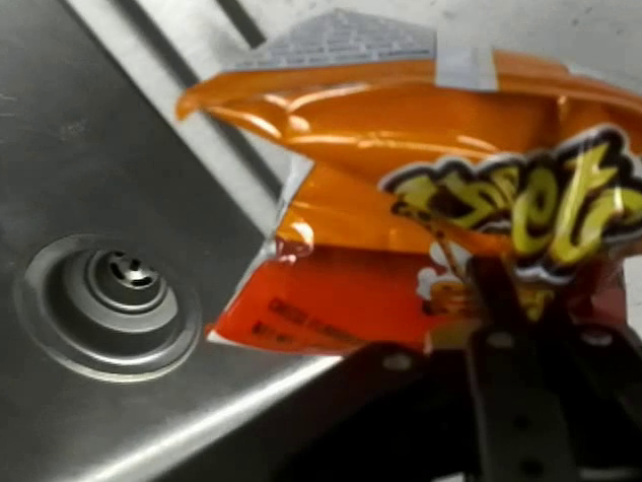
**Where along the depth axis is the round drain near (122, 291), counting from the camera in cm? Just the number.**
53

**What is the direct line distance between the point at (480, 163) and the round drain near (122, 291) in cm? Just the number.**
43

**What's the range from the camera to the point at (527, 259) in cm? Just the number.**
14

**How far off is the point at (312, 100) from whoever took this picture in cm? Just the number.**
14

**In this picture, how far from the camera is the point at (504, 151) in cm? Just the number.**
13

